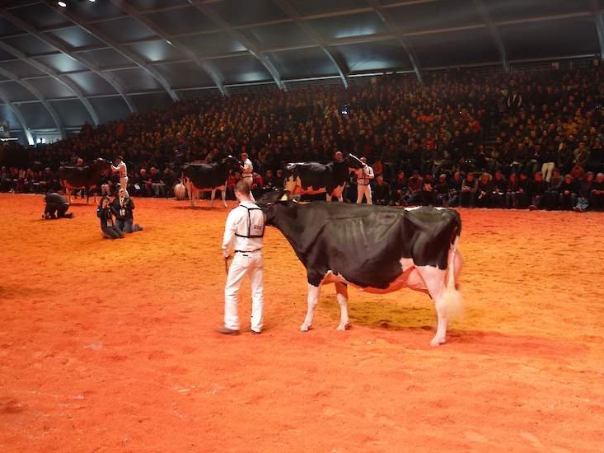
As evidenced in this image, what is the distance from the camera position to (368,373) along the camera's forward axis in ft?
18.4

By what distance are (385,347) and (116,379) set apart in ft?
9.03

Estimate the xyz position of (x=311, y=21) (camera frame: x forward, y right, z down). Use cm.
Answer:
(2933, 45, -1013)

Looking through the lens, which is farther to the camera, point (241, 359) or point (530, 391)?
point (241, 359)

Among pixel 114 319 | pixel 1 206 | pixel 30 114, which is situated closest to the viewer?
pixel 114 319

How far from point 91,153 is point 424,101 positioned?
67.8 feet

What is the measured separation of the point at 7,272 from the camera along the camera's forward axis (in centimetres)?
1122

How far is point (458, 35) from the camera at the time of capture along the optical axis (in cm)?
2758

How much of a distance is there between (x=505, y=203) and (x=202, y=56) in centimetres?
2210

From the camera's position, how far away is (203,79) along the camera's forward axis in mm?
38277

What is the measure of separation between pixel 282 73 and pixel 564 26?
15.9 meters

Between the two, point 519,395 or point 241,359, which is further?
point 241,359

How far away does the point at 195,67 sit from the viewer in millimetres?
37129

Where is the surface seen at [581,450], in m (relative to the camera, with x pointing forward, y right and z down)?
(3.96, 1.88, 1.51)

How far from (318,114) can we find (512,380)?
24479mm

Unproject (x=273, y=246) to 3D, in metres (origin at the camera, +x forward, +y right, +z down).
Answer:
(13.62, -0.64, 0.46)

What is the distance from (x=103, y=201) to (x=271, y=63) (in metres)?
21.1

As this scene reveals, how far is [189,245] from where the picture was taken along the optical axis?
1378 centimetres

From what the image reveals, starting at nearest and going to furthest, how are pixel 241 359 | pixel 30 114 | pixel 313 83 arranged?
pixel 241 359
pixel 313 83
pixel 30 114

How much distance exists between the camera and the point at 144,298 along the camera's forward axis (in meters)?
8.96

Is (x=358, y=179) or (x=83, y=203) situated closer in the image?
(x=358, y=179)

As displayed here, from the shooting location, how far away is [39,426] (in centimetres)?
477

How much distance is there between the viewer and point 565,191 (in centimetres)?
1906
